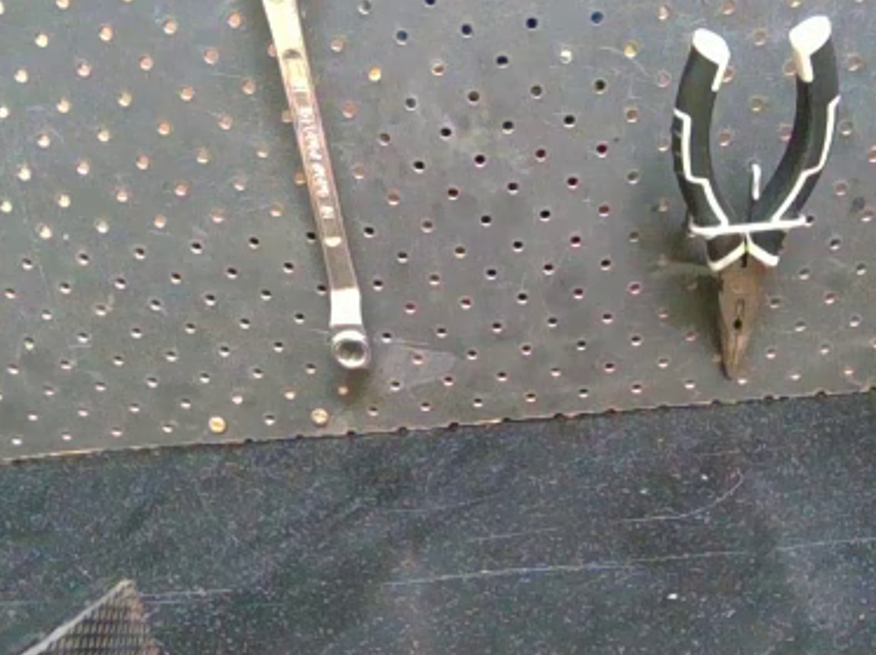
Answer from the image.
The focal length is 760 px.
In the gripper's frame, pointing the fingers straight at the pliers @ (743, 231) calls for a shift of 8.6cm right and 2.5cm down.
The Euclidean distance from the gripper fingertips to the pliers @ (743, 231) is 25.0cm.
